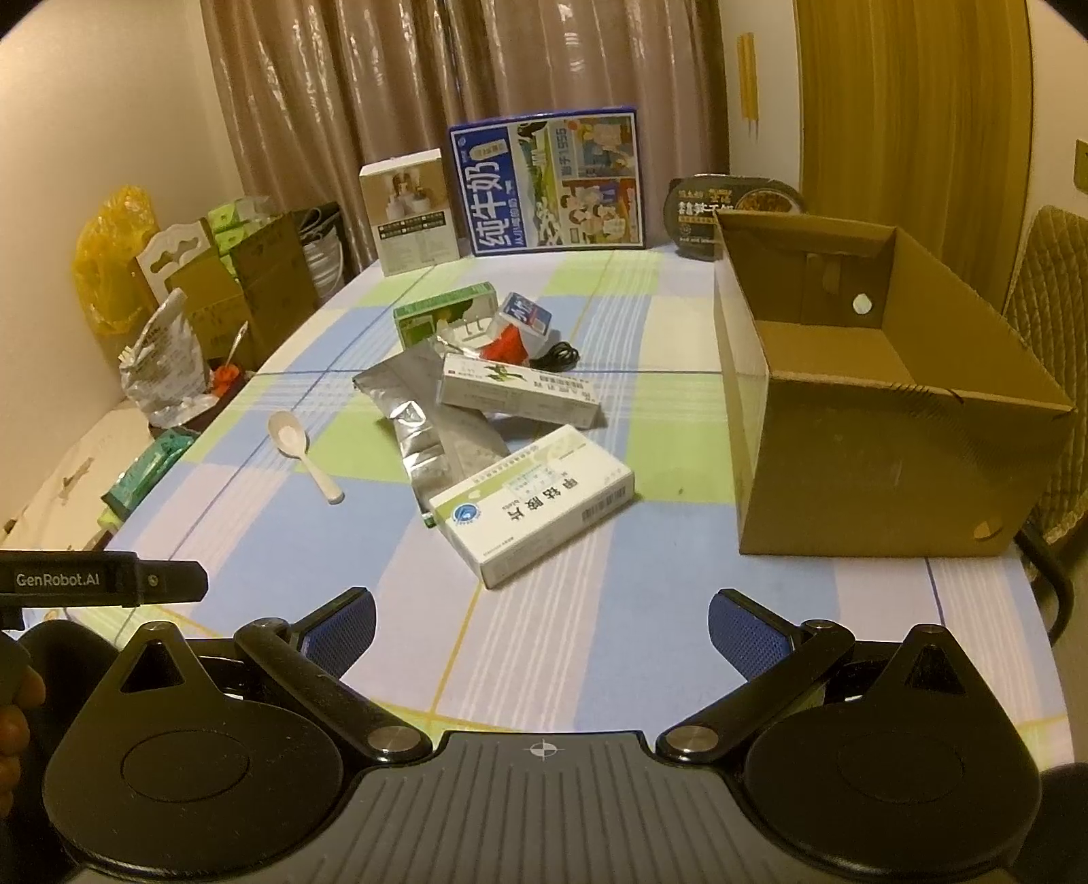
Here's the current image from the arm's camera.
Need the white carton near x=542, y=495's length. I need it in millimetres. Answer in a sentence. The longest measurement of the white carton near x=542, y=495 is around 123 mm.
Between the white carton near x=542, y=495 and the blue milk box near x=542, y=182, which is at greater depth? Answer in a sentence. Checking the white carton near x=542, y=495 against the blue milk box near x=542, y=182, the farther from the camera turns out to be the blue milk box.
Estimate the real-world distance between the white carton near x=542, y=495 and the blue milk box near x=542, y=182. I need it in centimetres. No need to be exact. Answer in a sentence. Going straight from the white carton near x=542, y=495 to the blue milk box near x=542, y=182 covers 56 cm.
